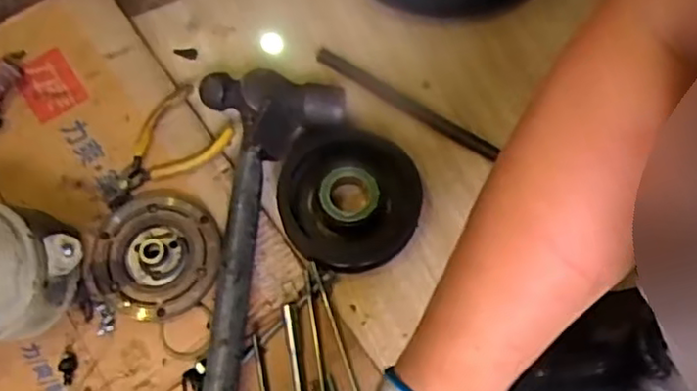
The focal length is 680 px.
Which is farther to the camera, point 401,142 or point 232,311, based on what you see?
point 401,142

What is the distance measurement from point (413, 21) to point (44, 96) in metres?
0.330

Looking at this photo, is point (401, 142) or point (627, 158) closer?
point (627, 158)

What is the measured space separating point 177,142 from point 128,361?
18.0 centimetres

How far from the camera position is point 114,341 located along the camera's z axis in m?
0.516

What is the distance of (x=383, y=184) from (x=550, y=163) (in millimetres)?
267

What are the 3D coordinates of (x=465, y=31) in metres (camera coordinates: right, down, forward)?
(0.109, -0.152, 0.634)

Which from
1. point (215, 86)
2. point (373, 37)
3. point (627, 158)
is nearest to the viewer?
point (627, 158)

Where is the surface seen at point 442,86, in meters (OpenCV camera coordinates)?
(0.086, -0.099, 0.621)

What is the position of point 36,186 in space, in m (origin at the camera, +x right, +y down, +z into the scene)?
(-0.254, -0.008, 0.556)

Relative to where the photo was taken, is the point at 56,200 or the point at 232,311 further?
the point at 56,200

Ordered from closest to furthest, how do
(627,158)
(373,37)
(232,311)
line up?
(627,158)
(232,311)
(373,37)

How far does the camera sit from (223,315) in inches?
19.52

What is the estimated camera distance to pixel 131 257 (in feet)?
1.736

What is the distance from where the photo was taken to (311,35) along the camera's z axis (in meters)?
0.617

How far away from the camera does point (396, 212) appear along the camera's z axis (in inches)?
22.30

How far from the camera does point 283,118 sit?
571 mm

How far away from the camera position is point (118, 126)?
58.0cm

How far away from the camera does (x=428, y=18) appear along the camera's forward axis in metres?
0.621

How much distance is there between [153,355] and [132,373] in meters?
0.020

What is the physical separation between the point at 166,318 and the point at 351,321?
142mm

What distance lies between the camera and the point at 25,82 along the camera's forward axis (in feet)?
1.910

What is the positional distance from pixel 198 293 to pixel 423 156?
0.216 meters
